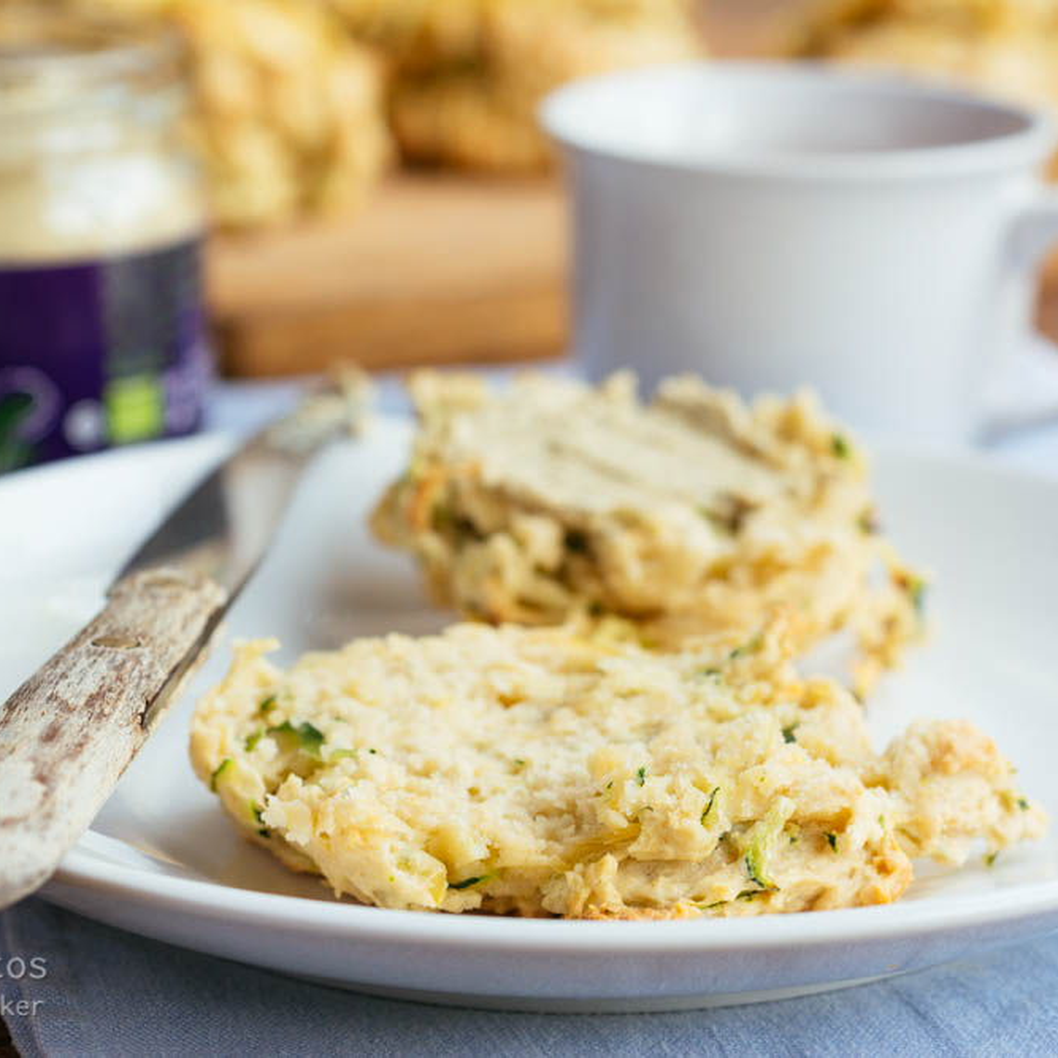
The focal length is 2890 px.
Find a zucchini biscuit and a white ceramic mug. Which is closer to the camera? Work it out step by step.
Zucchini biscuit: pixel (590, 774), depth ≈ 34.9 cm
White ceramic mug: pixel (836, 240), depth ≈ 48.8 cm
Comparison: 34.9 < 48.8
Closer: zucchini biscuit
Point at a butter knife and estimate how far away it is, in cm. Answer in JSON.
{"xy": [103, 689], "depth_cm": 34.0}
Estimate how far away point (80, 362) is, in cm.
47.5
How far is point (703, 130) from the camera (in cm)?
53.7
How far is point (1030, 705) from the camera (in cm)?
40.3
